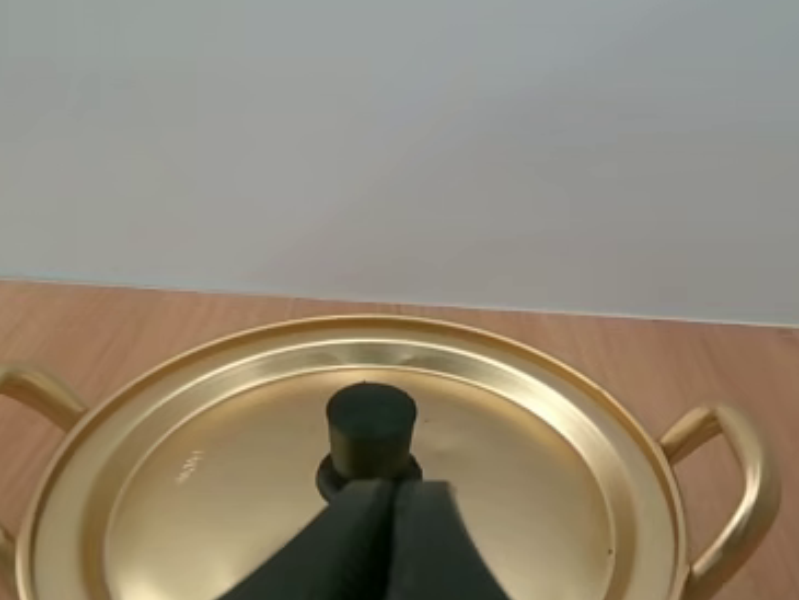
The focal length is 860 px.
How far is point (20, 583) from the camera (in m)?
0.185
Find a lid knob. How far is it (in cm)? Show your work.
Location: (371, 421)
Endpoints: (328, 442), (411, 436)
Apparent span = √((411 - 328)² + (442 - 436)²) = 83 px
Physical span ≈ 2.0 cm
Depth = focal length · physical span / apparent span = 860 · 2.0 / 83 = 20.7 cm
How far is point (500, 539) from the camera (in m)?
0.215
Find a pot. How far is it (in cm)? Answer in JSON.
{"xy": [758, 504], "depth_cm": 20.8}
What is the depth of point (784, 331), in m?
0.453
